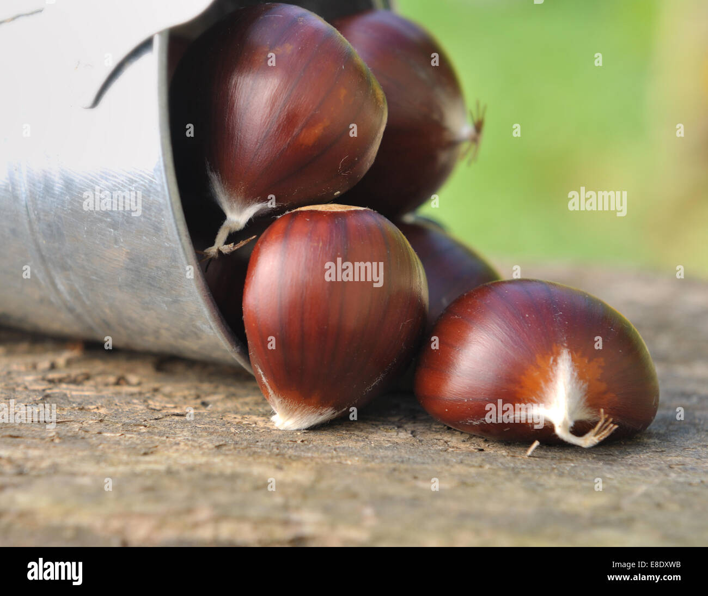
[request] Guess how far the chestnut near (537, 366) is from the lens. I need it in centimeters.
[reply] 14.0 cm
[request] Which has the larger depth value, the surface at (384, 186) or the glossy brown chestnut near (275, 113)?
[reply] The surface at (384, 186)
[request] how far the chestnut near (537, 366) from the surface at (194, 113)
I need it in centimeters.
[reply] 6.1 cm
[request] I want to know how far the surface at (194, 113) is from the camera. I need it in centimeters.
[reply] 15.5 cm
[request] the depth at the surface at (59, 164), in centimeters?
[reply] 15.7 cm
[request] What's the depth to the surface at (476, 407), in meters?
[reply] 0.144 m
